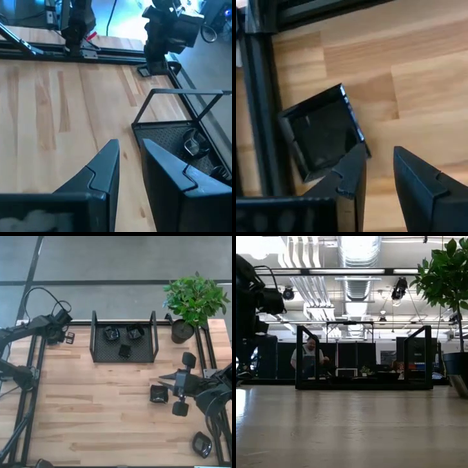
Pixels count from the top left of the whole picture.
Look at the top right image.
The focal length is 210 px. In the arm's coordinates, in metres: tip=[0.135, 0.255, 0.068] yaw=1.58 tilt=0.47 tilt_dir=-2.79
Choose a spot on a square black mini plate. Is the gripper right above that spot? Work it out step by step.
Square black mini plate: pixel (318, 132)
Spot straight below the gripper: (388, 147)
Gap right in the picture ≈ -0.057 m
Gap up in the picture ≈ 0.014 m
Picture right, in the arm's axes = (cos(yaw), sin(yaw)) = (cos(1.58), sin(1.58)) = (-0.009, 1.000)
Picture up, in the arm's axes = (-sin(yaw), cos(yaw)) = (-1.000, -0.009)
Move = gap right × picture right + gap up × picture up = -0.057 × (-0.009, 1.000) + 0.014 × (-1.000, -0.009) = (-0.013, -0.057) m
Target = tip + move = (0.135, 0.255) + (-0.013, -0.057) = (0.122, 0.198) m
Length of the move = √((-0.013)² + (-0.057)²) = 0.058 m
Lined up (within 0.02 m)? 0.058 ≥ 0.02, so no
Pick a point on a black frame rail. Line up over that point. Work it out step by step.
Black frame rail: pixel (264, 129)
Spot straight below the gripper: (388, 147)
Gap right in the picture ≈ -0.102 m
Gap up in the picture ≈ 0.016 m
Picture right, in the arm's axes = (cos(yaw), sin(yaw)) = (cos(1.58), sin(1.58)) = (-0.009, 1.000)
Picture up, in the arm's axes = (-sin(yaw), cos(yaw)) = (-1.000, -0.009)
Move = gap right × picture right + gap up × picture up = -0.102 × (-0.009, 1.000) + 0.016 × (-1.000, -0.009) = (-0.015, -0.102) m
Target = tip + move = (0.135, 0.255) + (-0.015, -0.102) = (0.120, 0.153) m
Length of the move = √((-0.015)² + (-0.102)²) = 0.103 m
Lined up to begin with (within 0.02 m)? 0.103 ≥ 0.02, so no
